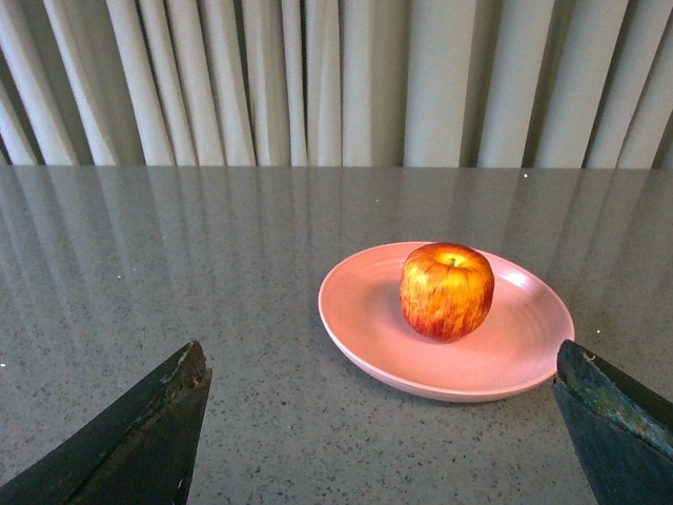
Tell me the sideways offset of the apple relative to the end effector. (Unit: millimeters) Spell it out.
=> right sixty-eight millimetres
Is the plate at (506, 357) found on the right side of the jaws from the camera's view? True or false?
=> true
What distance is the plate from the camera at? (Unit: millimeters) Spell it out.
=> three hundred ten millimetres
